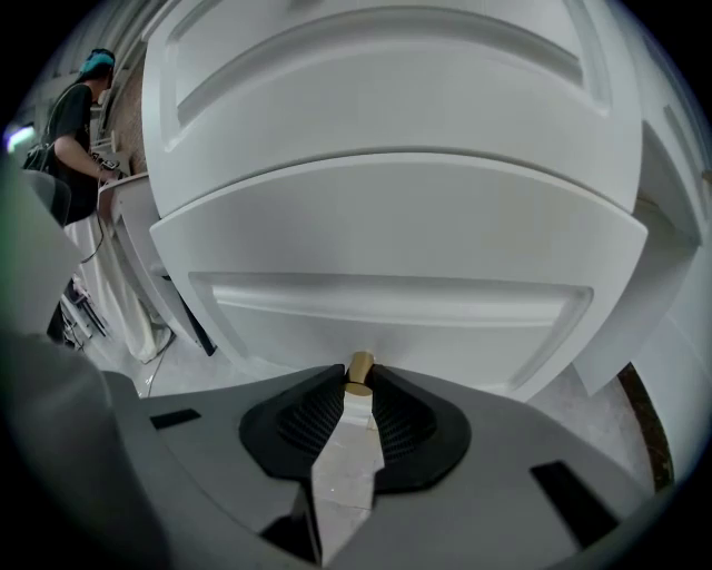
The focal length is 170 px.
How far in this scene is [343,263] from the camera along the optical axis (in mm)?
88

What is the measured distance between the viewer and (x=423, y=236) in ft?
0.23

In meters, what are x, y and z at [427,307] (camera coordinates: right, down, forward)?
(0.041, 0.014, 0.094)

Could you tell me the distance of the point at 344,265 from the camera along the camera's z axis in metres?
0.09

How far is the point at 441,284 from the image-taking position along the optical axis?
8.5 centimetres

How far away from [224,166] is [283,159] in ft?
0.14

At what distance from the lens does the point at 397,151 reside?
5.7 centimetres

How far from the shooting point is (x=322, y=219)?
0.256 ft

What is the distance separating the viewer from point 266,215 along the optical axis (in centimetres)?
8.3

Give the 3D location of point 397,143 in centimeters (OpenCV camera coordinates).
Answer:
(1.6, -5.7, 5.5)

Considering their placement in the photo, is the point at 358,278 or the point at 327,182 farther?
the point at 358,278

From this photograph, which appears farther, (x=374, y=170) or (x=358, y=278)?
(x=358, y=278)

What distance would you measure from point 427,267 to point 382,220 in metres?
0.03

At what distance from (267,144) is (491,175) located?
10.2 cm

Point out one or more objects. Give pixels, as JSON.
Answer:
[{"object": "brass knob", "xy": [359, 369]}]

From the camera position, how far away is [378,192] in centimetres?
6.6

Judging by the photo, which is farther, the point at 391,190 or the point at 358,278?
the point at 358,278
